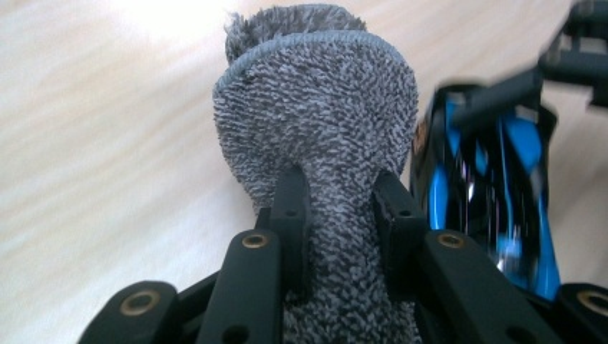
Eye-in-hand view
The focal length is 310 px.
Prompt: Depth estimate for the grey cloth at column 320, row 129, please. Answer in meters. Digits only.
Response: 0.084

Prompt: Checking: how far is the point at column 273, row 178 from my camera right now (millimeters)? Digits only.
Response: 92

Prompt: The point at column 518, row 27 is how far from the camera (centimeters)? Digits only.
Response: 23.9

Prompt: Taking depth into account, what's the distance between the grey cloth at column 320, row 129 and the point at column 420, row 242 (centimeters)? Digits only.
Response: 3.8

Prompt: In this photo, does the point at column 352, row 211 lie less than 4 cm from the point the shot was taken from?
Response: No.

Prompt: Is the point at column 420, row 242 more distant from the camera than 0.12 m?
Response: No.

